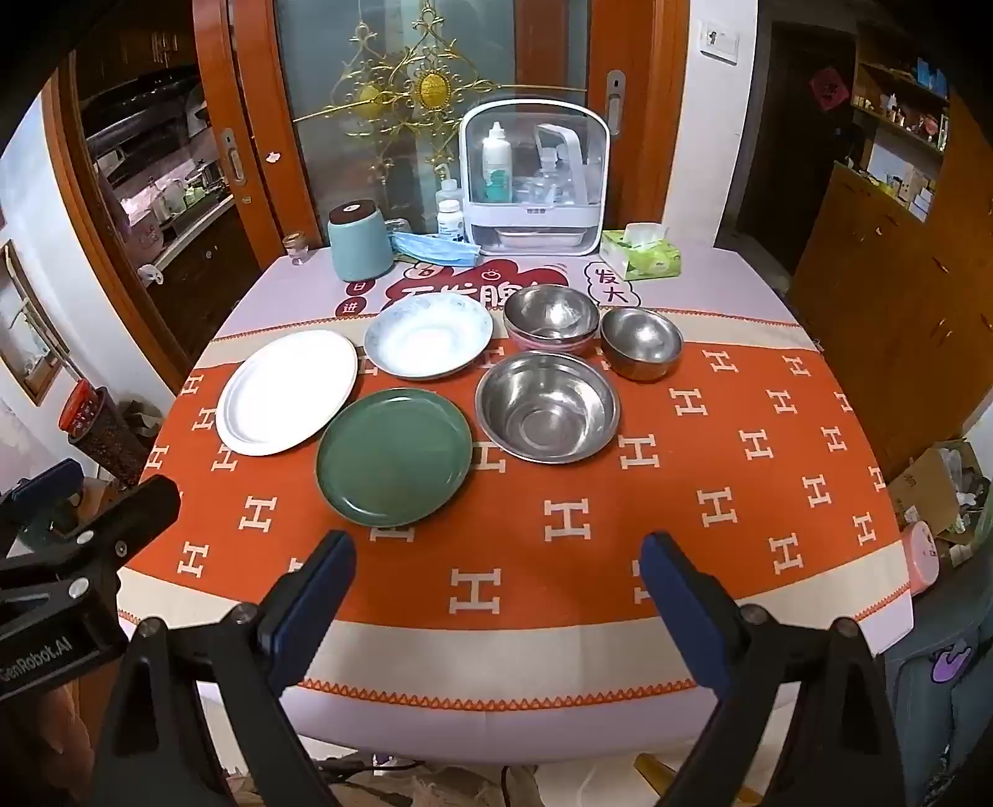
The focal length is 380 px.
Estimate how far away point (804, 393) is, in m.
0.45
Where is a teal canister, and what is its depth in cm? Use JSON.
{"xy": [357, 228], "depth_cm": 55.1}
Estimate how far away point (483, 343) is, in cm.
48.6
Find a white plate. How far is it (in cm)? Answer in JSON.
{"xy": [291, 385], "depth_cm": 48.1}
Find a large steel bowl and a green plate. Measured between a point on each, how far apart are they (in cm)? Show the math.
Large steel bowl: pixel (546, 407), depth ≈ 44.3 cm
Green plate: pixel (395, 455), depth ≈ 40.7 cm
Gap in the image plane ≈ 17.9 cm
Depth gap = 44.3 - 40.7 = 3.6 cm
Straight-line distance = √(gap in the image plane² + depth gap²) = √(17.9² + 3.6²) = 18.3 cm
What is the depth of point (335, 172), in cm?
64.2
